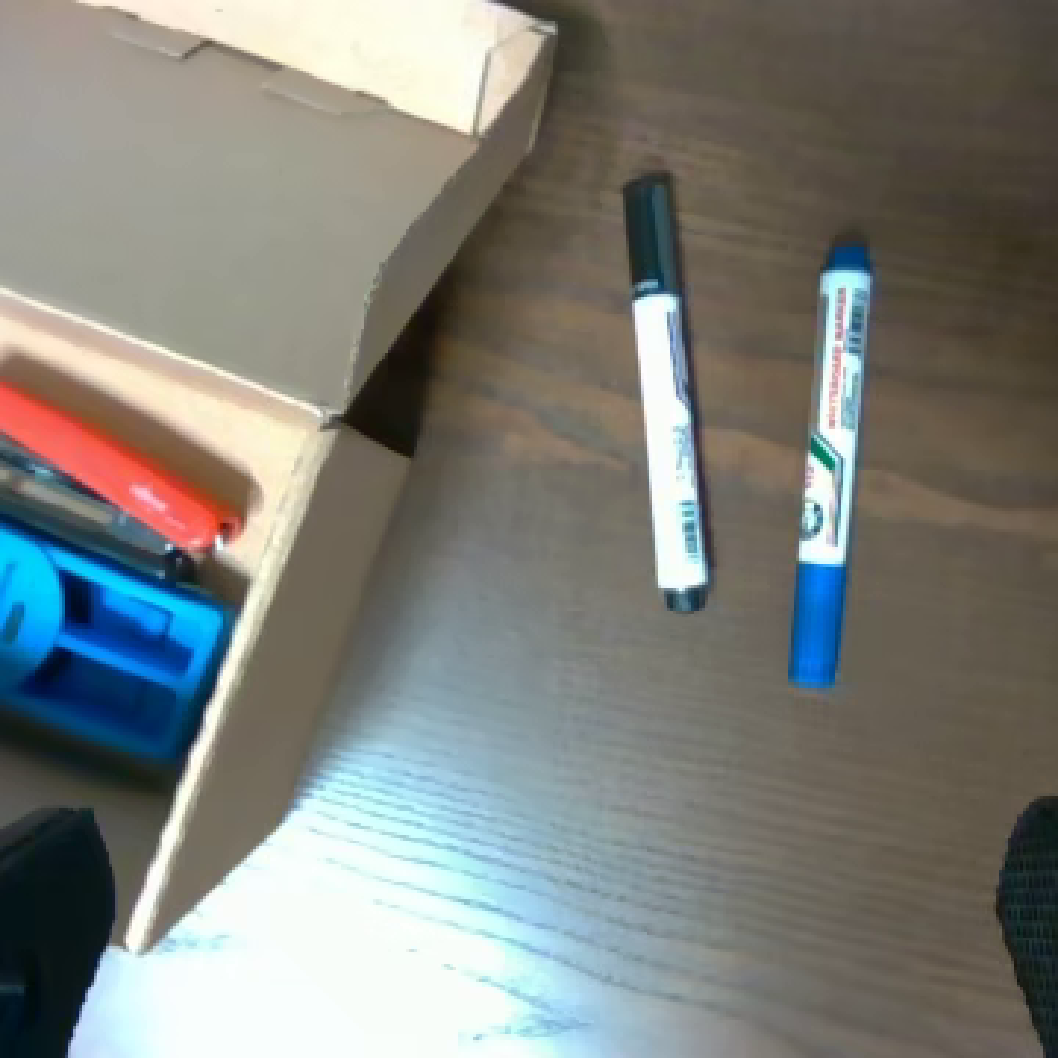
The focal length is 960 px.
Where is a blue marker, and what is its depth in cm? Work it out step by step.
Position in the image: (850, 263)
Edges: (812, 686), (850, 244)
Size in pixels = √((850 - 812)² + (686 - 244)²) = 444 px
Physical size ≈ 14.0 cm
Depth = focal length · physical size / size in pixels = 960 · 14.0 / 444 = 30.3 cm
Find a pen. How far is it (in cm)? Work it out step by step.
Position in the image: (648, 192)
Edges: (646, 178), (685, 611)
Size in pixels = √((685 - 646)² + (611 - 178)²) = 435 px
Physical size ≈ 13.9 cm
Depth = focal length · physical size / size in pixels = 960 · 13.9 / 435 = 30.7 cm
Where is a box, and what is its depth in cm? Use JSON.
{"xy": [45, 192], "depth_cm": 24.7}
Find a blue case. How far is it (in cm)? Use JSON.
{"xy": [86, 645], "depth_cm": 29.7}
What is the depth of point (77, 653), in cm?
30.5
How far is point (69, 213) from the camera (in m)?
0.243
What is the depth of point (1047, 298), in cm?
30.9
